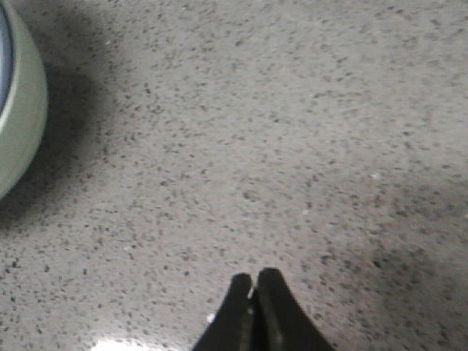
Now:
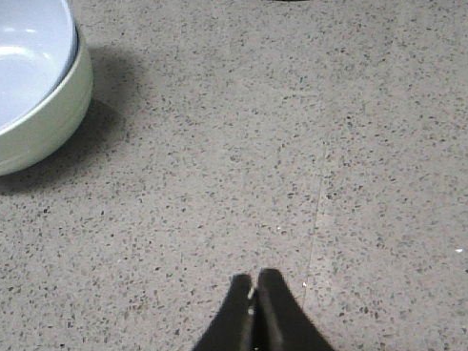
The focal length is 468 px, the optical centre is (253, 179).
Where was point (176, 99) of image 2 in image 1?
[166, 92]
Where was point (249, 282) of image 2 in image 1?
on the gripper
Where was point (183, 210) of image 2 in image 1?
[187, 275]
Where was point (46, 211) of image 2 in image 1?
[14, 265]
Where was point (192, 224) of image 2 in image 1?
[199, 298]
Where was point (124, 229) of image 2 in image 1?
[114, 299]
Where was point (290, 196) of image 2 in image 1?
[326, 261]
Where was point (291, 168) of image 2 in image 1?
[327, 217]
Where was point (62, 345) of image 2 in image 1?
out of view
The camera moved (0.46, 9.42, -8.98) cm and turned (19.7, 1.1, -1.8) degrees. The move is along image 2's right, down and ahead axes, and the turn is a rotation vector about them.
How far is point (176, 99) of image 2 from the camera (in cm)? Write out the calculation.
Match in image 1: (166, 92)
Lens distortion: small
Without the rotation = (166, 92) rotated by (-19.7, -1.1, 1.8) degrees = (157, 252)
Parallax in y = 252 − 99 = 153 px
Pixels from centre = 252 − 179 = 73 px
Depth = (focal length × move down − pixels from centre × move ahead) / parallax = (468 × 9.42 − 73 × (-8.98)) / 153 = (4408.56 − (-655.54)) / 153 = 5064.1 / 153 = 33.1 cm
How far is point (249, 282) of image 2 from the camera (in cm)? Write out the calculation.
Match in image 1: it moves with the camera, so can't triangulate
Estimated depth ≈ 10.6 cm
